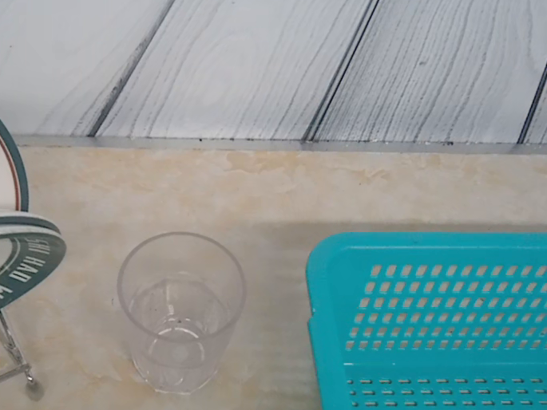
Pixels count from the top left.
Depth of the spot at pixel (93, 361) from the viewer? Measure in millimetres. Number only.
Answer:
375
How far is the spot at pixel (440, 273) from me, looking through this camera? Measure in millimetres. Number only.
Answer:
387
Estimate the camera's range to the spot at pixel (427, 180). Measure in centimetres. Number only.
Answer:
57
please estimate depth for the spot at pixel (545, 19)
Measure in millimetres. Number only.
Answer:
570
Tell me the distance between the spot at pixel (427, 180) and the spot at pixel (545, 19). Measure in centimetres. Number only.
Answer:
16
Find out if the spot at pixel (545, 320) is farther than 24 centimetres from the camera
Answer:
yes
